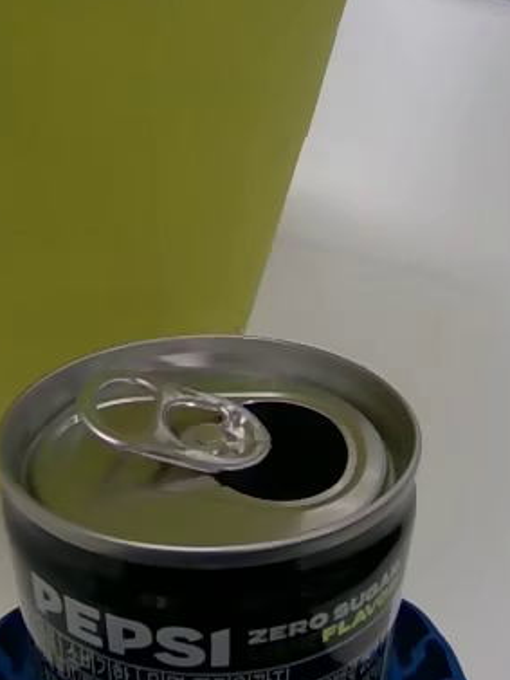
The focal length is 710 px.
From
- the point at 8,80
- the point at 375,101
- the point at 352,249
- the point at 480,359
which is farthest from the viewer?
the point at 375,101

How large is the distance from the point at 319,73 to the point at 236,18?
0.047 m

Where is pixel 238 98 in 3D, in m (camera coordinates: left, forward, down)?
(0.004, 0.148, -0.050)

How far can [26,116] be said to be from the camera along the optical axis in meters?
0.125

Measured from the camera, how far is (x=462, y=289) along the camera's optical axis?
1.019 feet

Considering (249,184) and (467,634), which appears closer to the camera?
(249,184)

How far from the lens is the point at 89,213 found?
0.146 meters

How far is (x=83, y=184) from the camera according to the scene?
140 mm

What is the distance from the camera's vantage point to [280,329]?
27.9 centimetres

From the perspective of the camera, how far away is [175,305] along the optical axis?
0.182 m

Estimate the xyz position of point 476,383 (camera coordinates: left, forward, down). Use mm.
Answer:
(-83, 271, 16)

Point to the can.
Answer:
(209,513)

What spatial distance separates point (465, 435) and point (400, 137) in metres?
0.210

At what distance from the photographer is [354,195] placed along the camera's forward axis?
355 millimetres

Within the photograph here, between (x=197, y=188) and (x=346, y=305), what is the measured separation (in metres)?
0.146

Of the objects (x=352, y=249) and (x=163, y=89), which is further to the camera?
(x=352, y=249)

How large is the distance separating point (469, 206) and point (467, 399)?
13.3 centimetres

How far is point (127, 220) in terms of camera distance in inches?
6.00
